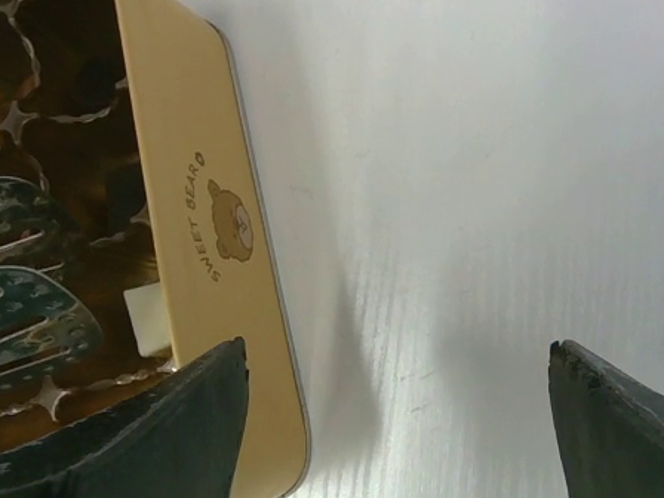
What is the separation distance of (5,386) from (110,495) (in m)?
0.170

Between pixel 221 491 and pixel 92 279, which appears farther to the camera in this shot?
pixel 92 279

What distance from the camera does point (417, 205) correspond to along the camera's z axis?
0.705 feet

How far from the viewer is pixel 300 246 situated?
23.2cm

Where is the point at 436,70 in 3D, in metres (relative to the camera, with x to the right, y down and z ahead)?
(0.036, -0.061, 0.218)

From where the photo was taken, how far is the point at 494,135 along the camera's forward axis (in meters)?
0.207

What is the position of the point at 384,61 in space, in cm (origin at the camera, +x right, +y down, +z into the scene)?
(1.9, -6.5, 22.7)

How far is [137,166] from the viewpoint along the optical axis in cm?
23.1

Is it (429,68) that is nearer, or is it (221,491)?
(221,491)

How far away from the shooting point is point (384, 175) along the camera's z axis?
221 millimetres

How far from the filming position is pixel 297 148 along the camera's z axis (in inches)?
9.32

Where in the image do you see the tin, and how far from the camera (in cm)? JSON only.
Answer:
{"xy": [223, 294], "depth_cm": 20.5}

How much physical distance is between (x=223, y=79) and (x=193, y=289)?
9.0cm

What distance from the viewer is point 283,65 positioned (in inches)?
9.58

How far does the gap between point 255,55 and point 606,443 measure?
0.644 ft

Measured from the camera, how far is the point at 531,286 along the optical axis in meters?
0.196

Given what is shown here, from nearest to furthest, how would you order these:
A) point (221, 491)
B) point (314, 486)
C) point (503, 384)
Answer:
1. point (221, 491)
2. point (503, 384)
3. point (314, 486)

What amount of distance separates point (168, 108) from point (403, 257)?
0.088 meters
